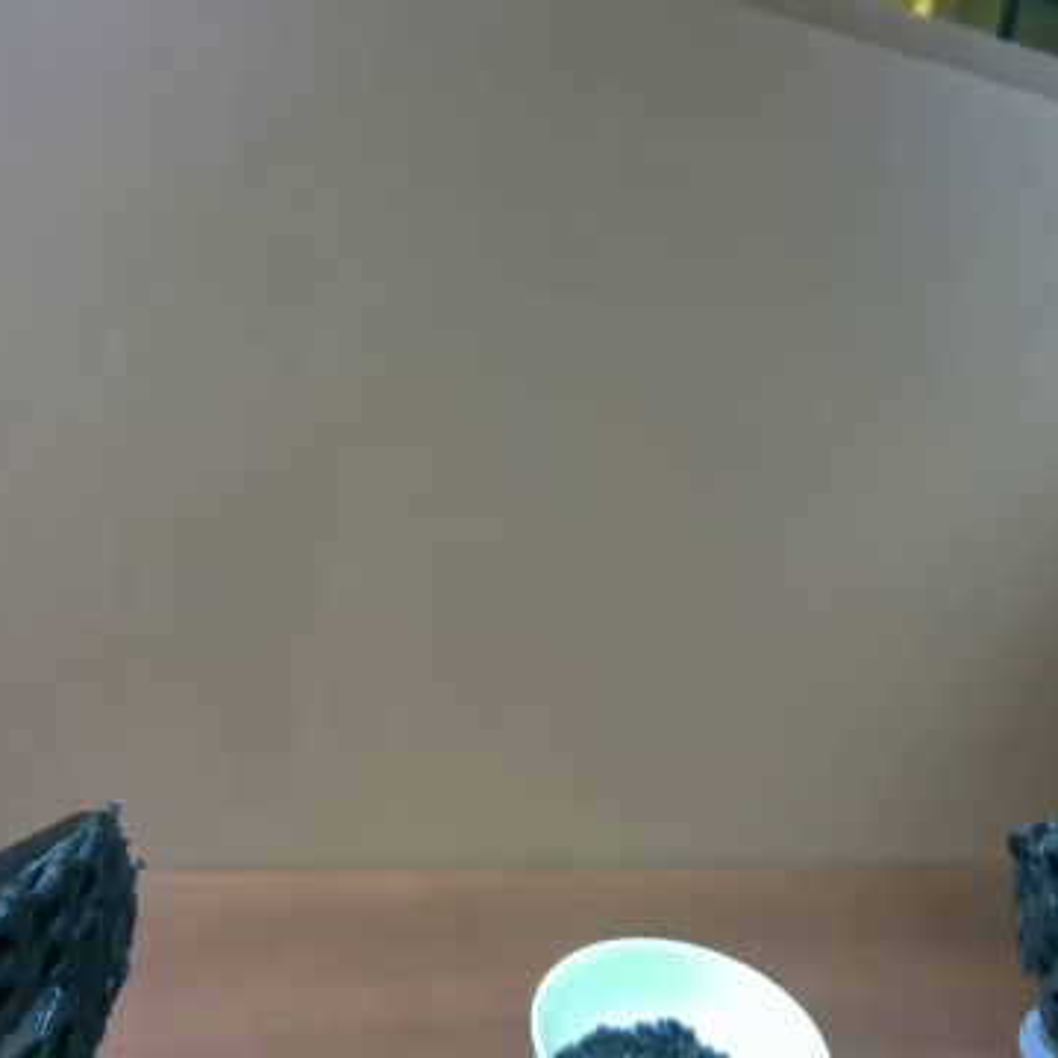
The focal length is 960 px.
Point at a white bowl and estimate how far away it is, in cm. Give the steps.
Location: (639, 980)
Edge pixels: (536, 997), (789, 997)
Apparent size = 789 - 536 = 253 px
Real size: about 15.6 cm
Distance from the camera = focal length * real size / apparent size = 960 * 15.6 / 253 = 59.2 cm
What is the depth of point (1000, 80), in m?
0.793
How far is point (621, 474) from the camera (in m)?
0.784
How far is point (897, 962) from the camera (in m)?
0.807
